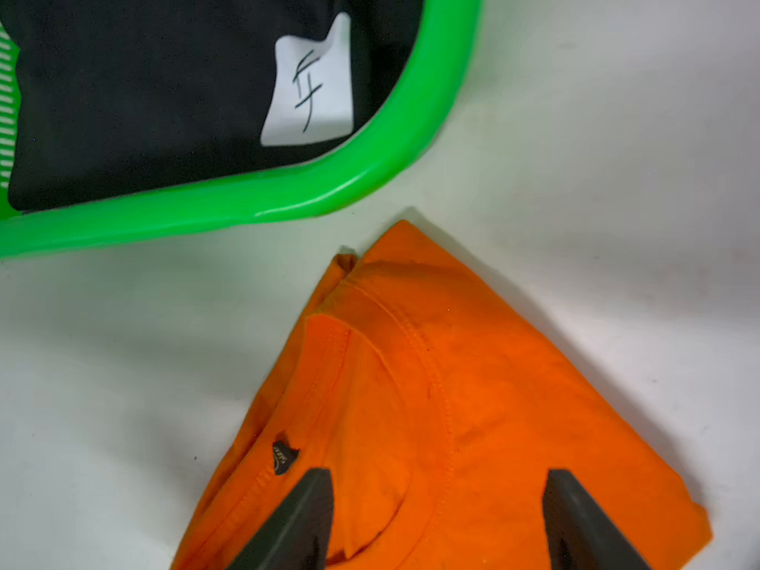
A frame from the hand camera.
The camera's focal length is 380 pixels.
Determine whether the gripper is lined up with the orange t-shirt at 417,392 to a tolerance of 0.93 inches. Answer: No
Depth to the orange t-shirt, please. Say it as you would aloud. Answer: Seven inches
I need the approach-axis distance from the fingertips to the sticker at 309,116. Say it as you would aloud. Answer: Four inches
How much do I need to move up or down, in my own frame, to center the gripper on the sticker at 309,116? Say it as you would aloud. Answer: Up by three inches
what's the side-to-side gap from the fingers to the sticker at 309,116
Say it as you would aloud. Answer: Left by two inches
